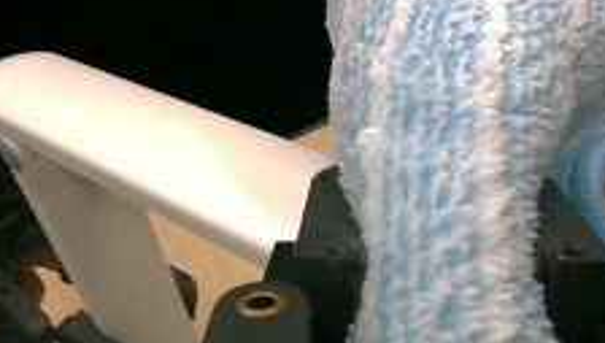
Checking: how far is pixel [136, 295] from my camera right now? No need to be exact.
0.27 meters.
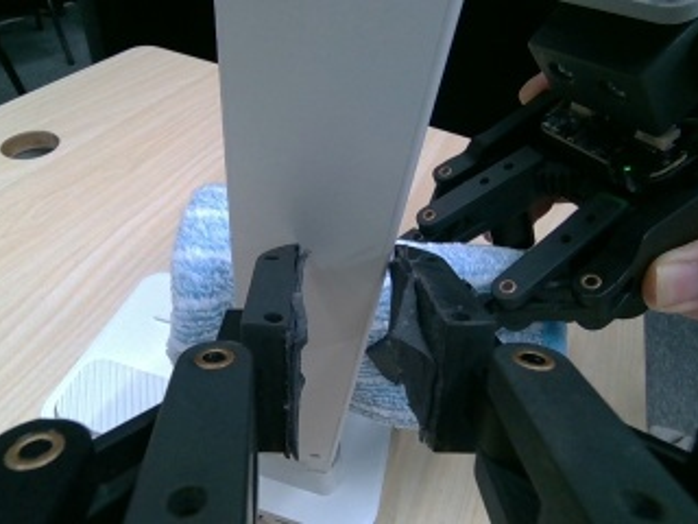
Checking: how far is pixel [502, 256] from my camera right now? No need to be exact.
0.17 meters.
